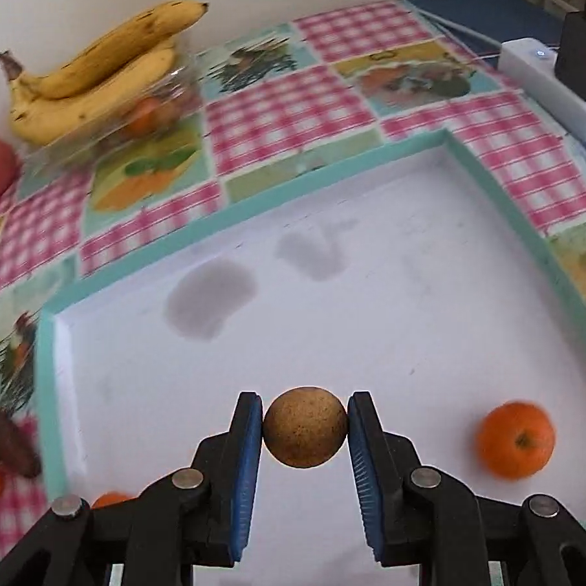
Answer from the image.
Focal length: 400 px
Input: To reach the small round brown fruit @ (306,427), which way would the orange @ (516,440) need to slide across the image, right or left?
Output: left
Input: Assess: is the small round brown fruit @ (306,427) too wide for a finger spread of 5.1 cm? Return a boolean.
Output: false
